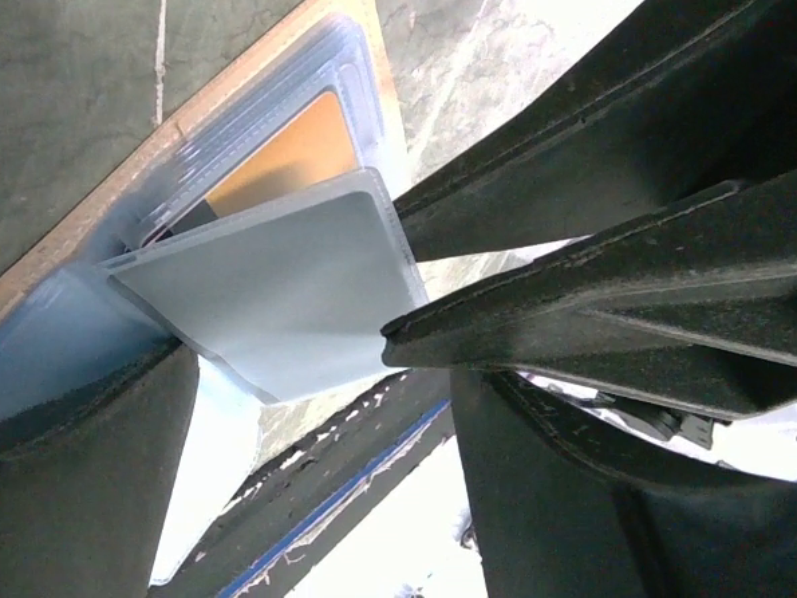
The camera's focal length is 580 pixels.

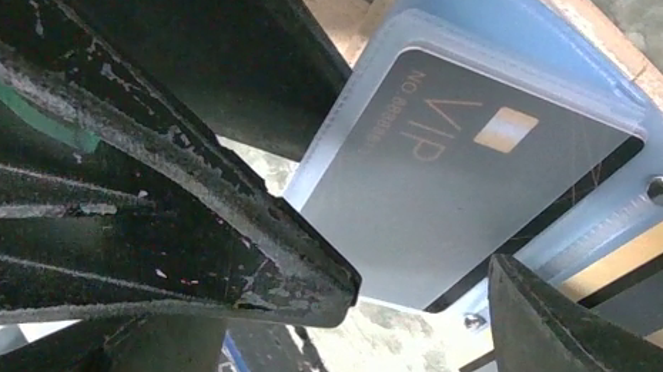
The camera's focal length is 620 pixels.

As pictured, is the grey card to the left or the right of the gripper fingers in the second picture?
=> Right.
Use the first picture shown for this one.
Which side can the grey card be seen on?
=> Left.
